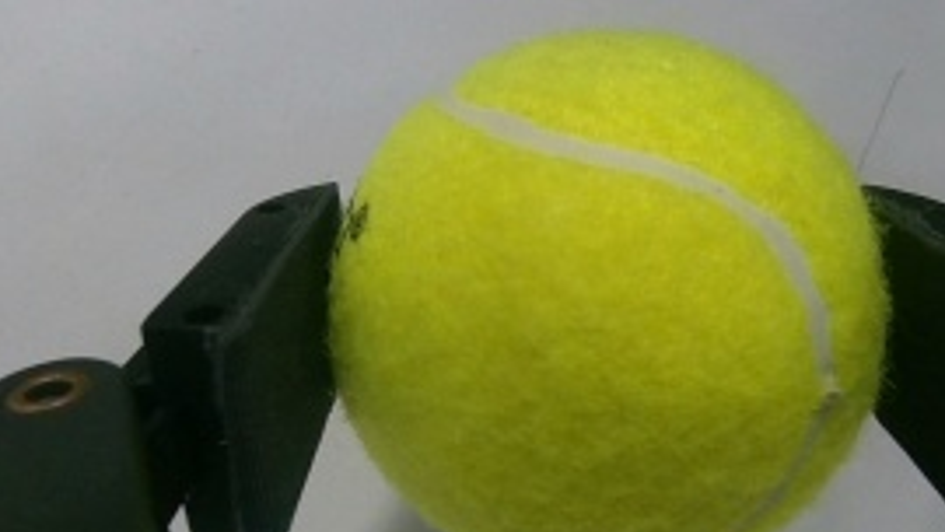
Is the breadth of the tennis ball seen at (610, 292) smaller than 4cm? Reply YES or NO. NO
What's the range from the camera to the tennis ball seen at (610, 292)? It's roughly 0.058m from the lens.
